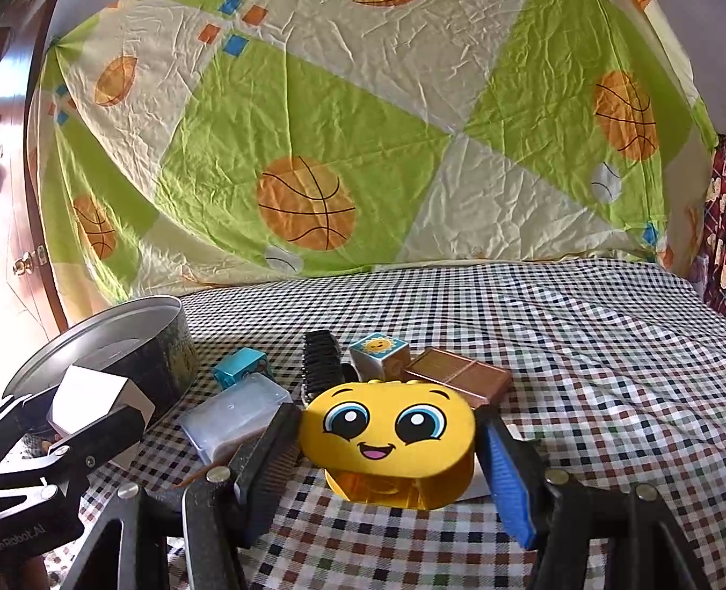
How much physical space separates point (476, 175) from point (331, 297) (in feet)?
0.906

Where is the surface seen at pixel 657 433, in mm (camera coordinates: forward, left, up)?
(135, -191, -86)

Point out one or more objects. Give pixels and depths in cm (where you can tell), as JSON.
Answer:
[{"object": "sun-picture cube", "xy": [378, 357], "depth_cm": 23.6}, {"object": "brown bar", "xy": [460, 380], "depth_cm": 21.5}, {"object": "clear plastic case", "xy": [236, 415]}, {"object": "teal cube", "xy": [242, 370], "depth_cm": 24.8}, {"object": "yellow smiley-face toy", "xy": [390, 431], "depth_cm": 10.1}, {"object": "white box", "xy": [95, 396]}]

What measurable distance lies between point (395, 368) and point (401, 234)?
11.75 inches

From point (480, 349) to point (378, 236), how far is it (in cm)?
27.6

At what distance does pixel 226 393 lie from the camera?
22.6 cm

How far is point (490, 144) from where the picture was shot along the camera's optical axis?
1.389 feet

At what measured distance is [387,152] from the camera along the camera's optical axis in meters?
0.450

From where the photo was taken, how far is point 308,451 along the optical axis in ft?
0.332

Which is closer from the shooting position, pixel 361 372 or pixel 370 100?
pixel 361 372

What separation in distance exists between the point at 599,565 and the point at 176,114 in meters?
0.726

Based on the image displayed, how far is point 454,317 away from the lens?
34.9 cm

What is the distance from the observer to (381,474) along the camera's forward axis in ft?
0.291

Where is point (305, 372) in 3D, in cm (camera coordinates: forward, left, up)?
(21.6, 3.9, -5.2)

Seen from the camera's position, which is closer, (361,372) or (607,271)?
(361,372)

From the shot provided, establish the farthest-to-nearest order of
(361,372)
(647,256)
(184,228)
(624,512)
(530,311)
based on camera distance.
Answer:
(184,228), (647,256), (530,311), (361,372), (624,512)

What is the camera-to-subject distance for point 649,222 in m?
0.387

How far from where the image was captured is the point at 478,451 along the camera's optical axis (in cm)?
9.9
